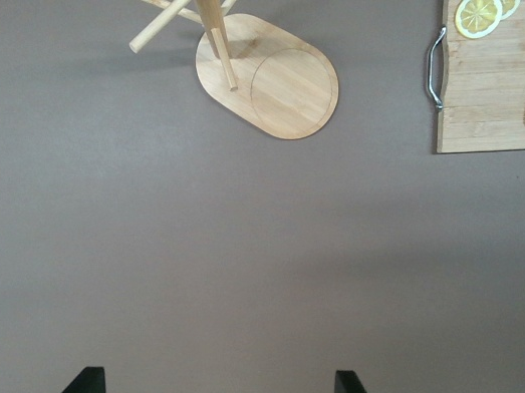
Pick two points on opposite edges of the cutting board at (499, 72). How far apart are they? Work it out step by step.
Actual size ≈ 17.2 cm
Edge pixels: (499, 24), (499, 149)
Size in the image = 149 − 24 = 125 px
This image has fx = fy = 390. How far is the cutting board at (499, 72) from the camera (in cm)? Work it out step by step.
Depth = focal length × actual size / size in the image = 390 × 17.2 / 125 = 53.7 cm
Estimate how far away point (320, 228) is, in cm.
61.6
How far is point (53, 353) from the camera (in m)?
0.66
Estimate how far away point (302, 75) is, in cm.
56.6
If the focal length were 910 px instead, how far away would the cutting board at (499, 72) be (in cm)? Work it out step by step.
Depth = focal length × actual size / size in the image = 910 × 17.2 / 125 = 125.2 cm
